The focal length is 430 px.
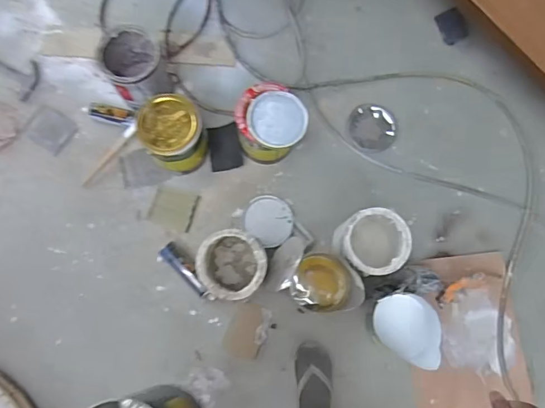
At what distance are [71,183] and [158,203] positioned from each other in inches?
10.46

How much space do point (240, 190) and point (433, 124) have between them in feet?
2.115

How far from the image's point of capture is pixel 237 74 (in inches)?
54.41

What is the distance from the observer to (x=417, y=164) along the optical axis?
53.60 inches

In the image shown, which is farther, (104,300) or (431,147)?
(431,147)

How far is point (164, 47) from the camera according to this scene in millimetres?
1348

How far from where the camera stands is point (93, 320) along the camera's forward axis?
1252 mm

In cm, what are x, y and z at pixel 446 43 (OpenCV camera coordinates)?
(57.5, -53.2, 142.5)

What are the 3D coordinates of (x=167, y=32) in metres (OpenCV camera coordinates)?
(-0.333, -0.547, 1.374)

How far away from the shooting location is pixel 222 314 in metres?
1.223

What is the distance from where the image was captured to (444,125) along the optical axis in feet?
4.471

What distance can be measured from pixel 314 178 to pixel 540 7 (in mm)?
763

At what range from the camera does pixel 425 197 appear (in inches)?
50.82

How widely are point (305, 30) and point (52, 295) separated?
3.733 ft

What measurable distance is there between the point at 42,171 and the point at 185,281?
547 mm

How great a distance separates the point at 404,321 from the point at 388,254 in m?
0.238

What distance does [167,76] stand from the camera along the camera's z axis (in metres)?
1.307

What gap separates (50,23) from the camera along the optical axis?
140.8cm

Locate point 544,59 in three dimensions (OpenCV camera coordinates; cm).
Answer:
(74.7, -39.8, 118.4)

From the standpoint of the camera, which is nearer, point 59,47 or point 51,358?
point 51,358
